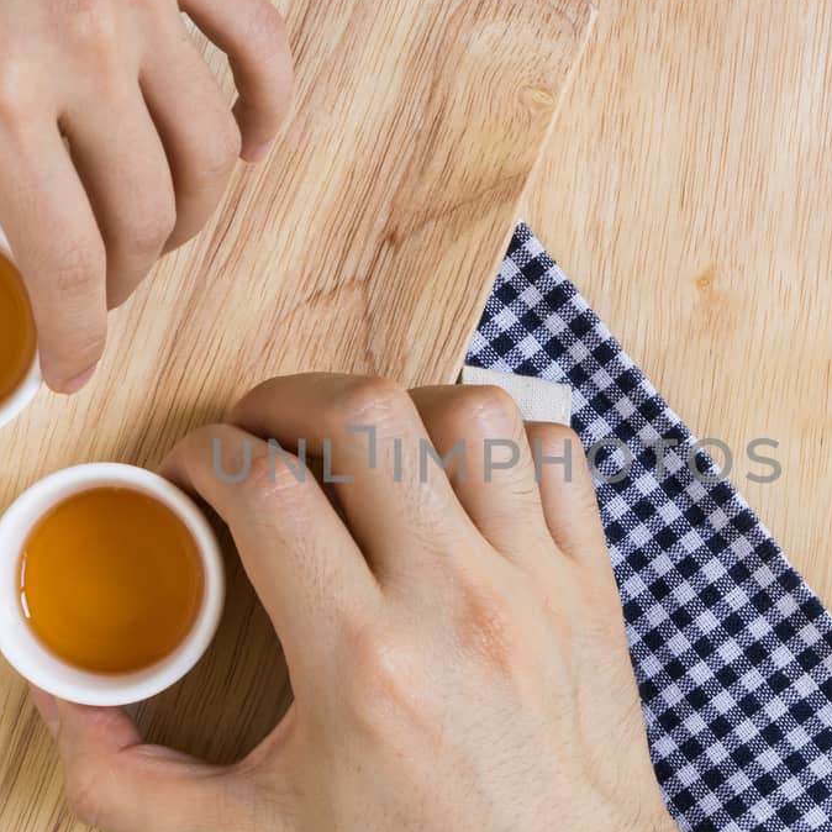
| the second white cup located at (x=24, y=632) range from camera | 42.0 centimeters |
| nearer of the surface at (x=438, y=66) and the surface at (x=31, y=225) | the surface at (x=31, y=225) |
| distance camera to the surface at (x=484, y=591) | 42.4 centimeters |
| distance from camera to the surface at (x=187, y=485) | 42.9 centimeters |
